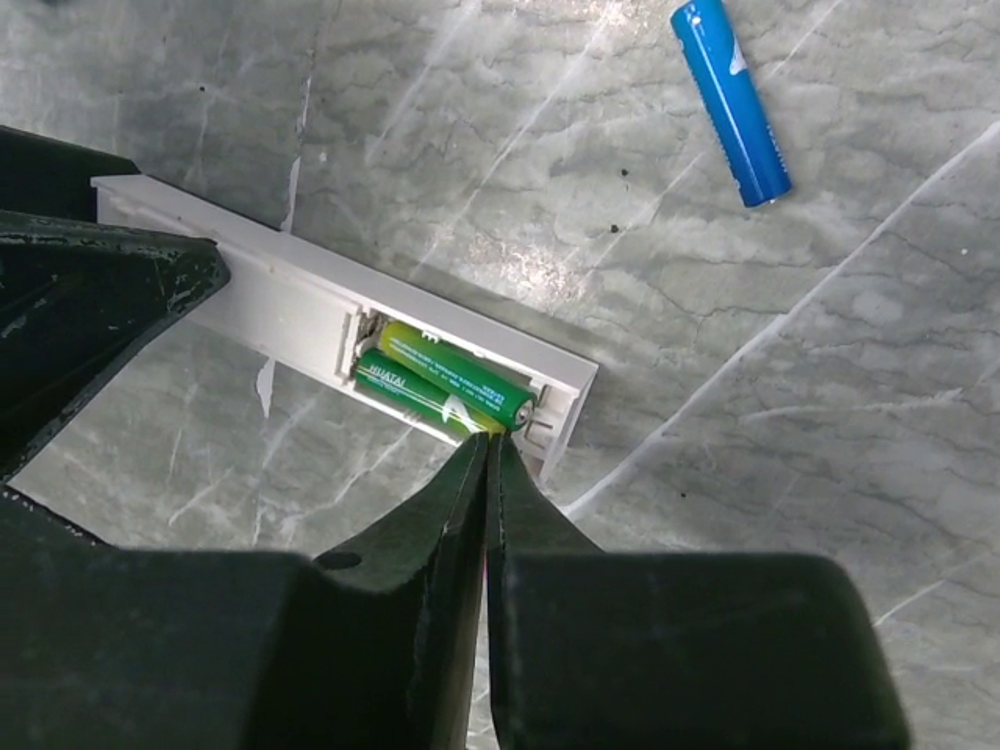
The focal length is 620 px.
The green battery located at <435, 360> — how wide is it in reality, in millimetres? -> Something like 11 millimetres.
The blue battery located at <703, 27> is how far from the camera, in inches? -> It's roughly 4.8 inches from the lens.
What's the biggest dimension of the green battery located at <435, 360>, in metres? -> I'd say 0.043 metres.
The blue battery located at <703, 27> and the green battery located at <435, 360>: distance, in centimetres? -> Just about 9.2 centimetres.
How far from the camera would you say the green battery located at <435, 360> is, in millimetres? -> 152 millimetres from the camera.
